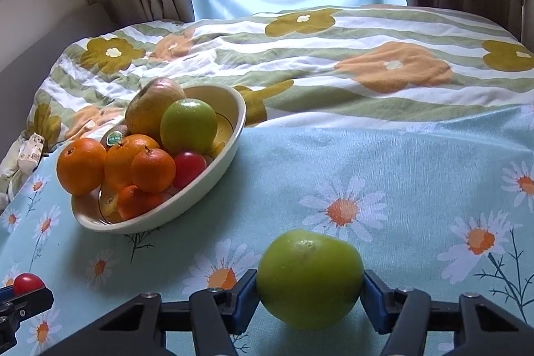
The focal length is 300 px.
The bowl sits 28.2 cm from the camera.
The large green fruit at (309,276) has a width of 4.5 cm.
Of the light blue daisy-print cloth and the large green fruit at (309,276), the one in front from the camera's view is the large green fruit.
